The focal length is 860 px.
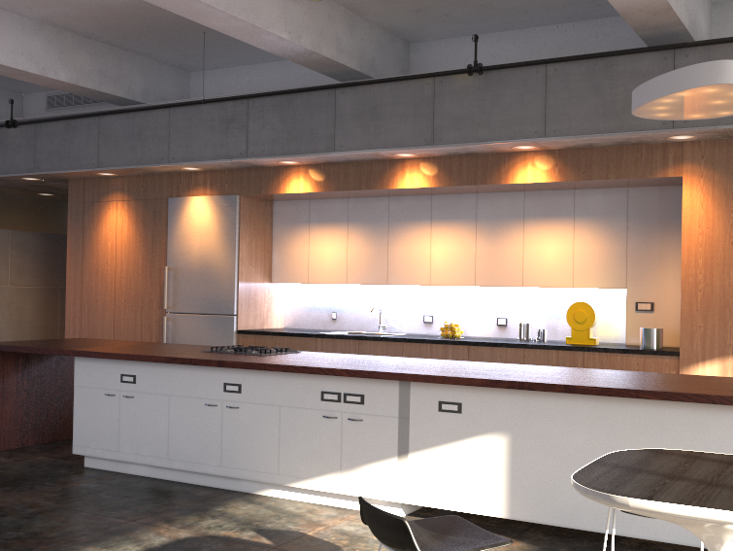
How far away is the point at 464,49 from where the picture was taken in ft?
27.4

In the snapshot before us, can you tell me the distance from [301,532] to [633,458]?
116 inches

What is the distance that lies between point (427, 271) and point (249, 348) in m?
2.25

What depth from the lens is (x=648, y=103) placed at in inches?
203

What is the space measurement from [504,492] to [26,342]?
15.4 ft

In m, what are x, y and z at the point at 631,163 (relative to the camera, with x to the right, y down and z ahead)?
(2.17, -0.91, 6.92)

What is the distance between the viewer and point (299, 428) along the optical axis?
236 inches

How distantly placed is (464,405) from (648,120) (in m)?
2.70

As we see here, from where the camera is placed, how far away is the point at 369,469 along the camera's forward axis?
18.7ft

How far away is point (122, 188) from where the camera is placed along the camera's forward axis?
989cm

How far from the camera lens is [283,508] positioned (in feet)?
19.1

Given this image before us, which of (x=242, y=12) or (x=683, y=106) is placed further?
(x=242, y=12)

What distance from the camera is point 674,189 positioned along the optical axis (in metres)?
7.27

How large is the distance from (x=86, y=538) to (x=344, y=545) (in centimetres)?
150

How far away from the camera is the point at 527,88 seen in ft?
22.6

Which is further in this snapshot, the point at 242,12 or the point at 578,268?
the point at 578,268

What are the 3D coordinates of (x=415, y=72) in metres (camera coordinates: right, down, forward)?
(0.49, -2.03, 8.63)

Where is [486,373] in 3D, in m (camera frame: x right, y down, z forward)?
(0.77, 0.63, 5.48)

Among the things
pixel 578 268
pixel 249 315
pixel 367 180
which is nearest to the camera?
pixel 578 268

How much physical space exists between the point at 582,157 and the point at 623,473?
16.3 feet

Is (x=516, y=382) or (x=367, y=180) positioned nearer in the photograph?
(x=516, y=382)

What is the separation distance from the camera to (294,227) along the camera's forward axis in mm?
9329

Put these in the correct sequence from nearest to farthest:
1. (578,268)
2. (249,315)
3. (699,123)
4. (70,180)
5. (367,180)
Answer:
(699,123) < (578,268) < (367,180) < (249,315) < (70,180)
